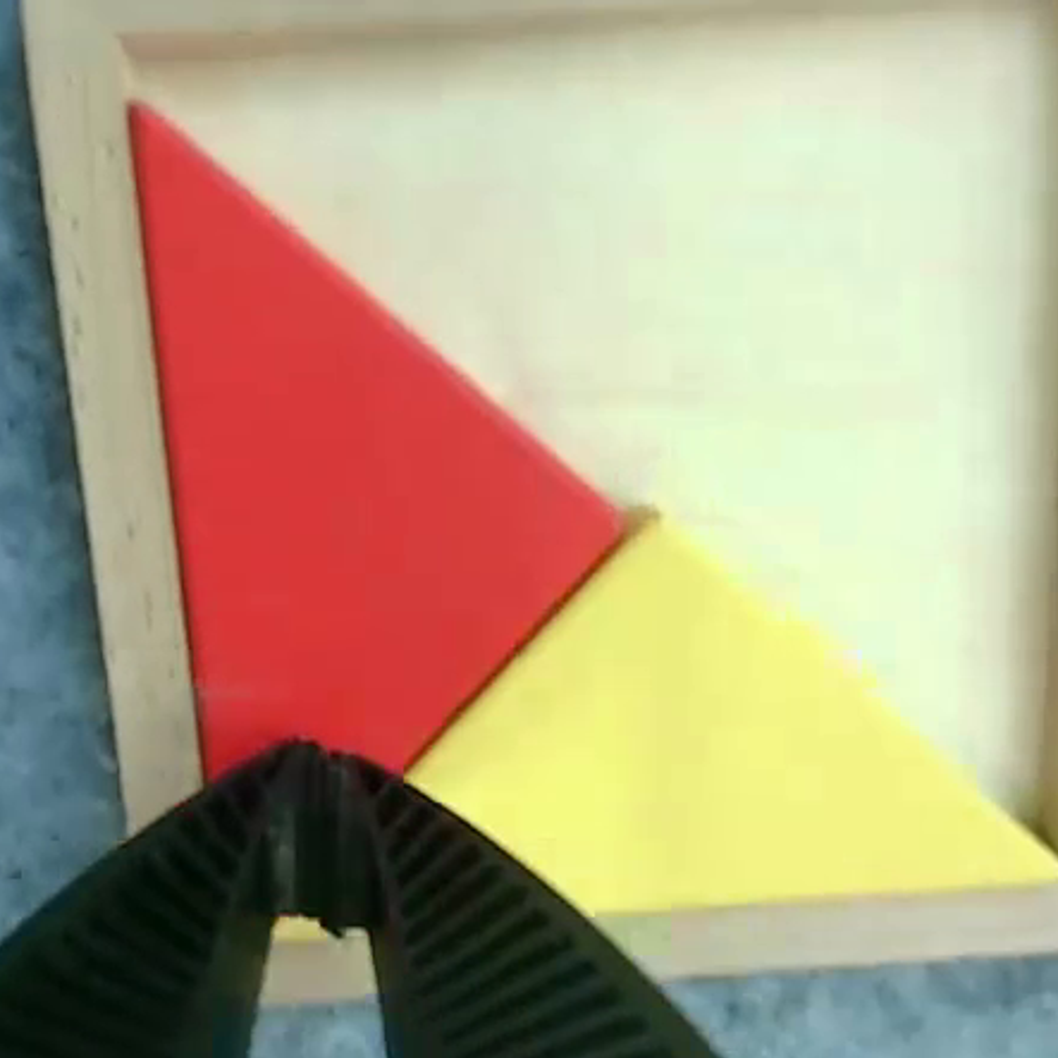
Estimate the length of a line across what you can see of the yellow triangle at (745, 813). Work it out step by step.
Real size: about 3.6 cm
Endpoints: (657, 911), (869, 678)
Size in pixels = sqrt((869 - 657)^2 + (911 - 678)^2) = 315 px
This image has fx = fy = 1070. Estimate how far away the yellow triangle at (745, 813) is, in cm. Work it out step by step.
Depth = focal length * real size / size in pixels = 1070 * 3.6 / 315 = 12.2 cm
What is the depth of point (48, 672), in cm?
12.8
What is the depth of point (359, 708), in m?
0.12
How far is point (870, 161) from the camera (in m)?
0.12
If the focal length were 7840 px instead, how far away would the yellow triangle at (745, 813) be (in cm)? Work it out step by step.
Depth = focal length * real size / size in pixels = 7840 * 3.6 / 315 = 89.6 cm
